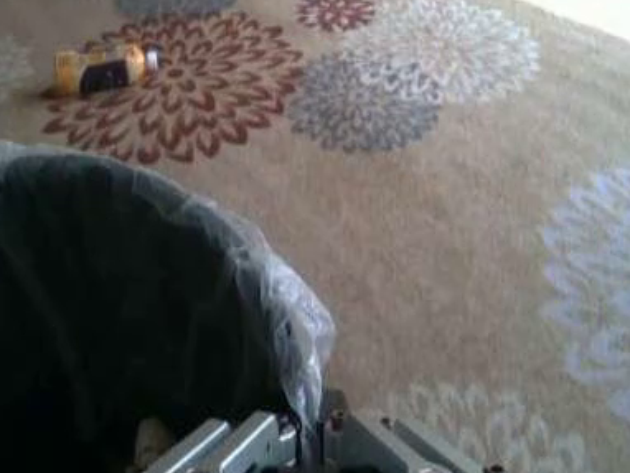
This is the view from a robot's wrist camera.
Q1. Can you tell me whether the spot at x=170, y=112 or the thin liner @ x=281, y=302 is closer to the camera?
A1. the thin liner @ x=281, y=302

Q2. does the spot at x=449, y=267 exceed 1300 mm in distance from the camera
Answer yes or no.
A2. no

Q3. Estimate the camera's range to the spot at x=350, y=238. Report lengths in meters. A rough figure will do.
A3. 0.83 m

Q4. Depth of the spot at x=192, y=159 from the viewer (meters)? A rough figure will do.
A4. 0.97 m

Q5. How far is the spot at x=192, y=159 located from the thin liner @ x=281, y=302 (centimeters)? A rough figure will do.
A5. 81 cm

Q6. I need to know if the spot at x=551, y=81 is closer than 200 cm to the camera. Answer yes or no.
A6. yes

